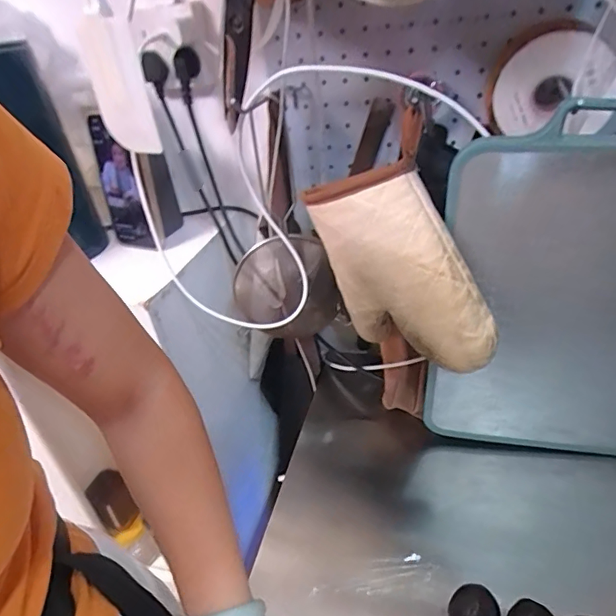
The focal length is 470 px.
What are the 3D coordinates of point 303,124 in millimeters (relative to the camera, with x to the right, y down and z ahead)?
(-6, -232, 598)

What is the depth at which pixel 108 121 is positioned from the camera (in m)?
0.468

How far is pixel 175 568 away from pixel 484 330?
1.024 ft

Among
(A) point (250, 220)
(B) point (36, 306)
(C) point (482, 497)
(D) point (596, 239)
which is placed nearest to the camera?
(B) point (36, 306)

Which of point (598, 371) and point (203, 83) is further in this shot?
point (203, 83)

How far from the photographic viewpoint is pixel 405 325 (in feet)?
1.451

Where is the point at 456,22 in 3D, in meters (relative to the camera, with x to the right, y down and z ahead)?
(0.160, -0.308, 0.509)

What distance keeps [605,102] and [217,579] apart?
0.448 meters

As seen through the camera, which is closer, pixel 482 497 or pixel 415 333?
pixel 415 333

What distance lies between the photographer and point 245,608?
0.353 meters

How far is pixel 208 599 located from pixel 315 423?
0.453 meters

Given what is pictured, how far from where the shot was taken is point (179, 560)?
34.9 centimetres

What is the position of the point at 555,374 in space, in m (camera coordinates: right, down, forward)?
(0.255, 0.069, 0.485)

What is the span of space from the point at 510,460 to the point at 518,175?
1.184ft

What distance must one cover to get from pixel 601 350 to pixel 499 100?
0.263 metres

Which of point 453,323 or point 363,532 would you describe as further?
point 363,532

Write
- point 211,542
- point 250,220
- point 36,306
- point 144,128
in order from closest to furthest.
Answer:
1. point 36,306
2. point 211,542
3. point 144,128
4. point 250,220

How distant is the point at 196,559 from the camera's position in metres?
0.351

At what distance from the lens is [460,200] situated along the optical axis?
0.410 metres

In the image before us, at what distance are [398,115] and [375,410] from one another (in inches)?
15.18

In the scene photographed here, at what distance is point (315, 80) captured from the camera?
555mm

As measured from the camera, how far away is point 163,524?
345 mm

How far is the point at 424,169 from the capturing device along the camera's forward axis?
1.369 ft
